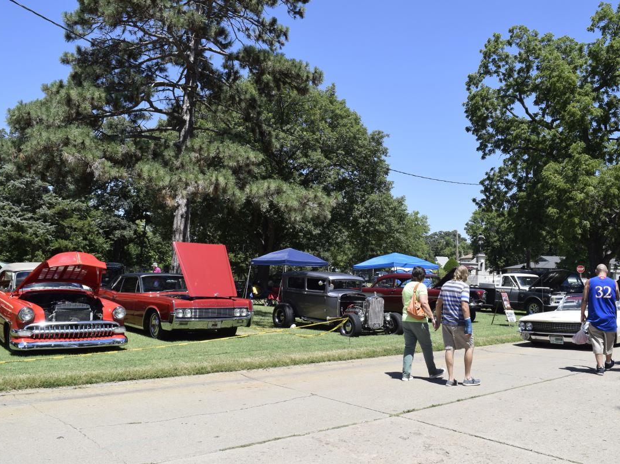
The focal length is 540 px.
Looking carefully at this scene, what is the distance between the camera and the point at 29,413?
19.9ft

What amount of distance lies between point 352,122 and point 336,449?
25.7 meters

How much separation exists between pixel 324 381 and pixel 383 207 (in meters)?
21.4

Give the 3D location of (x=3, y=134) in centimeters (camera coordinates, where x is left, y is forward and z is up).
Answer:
(1058, 1887, 338)

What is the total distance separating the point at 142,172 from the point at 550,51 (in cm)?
2345

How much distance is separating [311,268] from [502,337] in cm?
2718

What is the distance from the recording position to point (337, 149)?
27927 millimetres

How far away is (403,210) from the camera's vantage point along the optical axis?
112 ft

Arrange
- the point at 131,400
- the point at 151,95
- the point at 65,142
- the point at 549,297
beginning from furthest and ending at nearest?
the point at 549,297 → the point at 151,95 → the point at 65,142 → the point at 131,400

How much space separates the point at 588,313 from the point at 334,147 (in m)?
19.8

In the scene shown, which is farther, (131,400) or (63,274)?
(63,274)

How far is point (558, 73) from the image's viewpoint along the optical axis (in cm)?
2673

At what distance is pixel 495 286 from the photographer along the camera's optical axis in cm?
2556

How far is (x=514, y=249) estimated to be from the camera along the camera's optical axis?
34334mm

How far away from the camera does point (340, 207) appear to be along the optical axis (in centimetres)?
2888

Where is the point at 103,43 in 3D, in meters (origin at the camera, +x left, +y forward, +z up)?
(6.47, 17.07, 5.92)

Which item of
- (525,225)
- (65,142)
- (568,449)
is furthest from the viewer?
(525,225)

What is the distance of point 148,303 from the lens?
12664 millimetres

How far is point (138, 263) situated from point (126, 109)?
3191 cm

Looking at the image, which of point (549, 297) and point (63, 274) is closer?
point (63, 274)

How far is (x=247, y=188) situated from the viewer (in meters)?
16.4

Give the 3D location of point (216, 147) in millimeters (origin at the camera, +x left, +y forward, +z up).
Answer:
(2811, 16367, 2559)
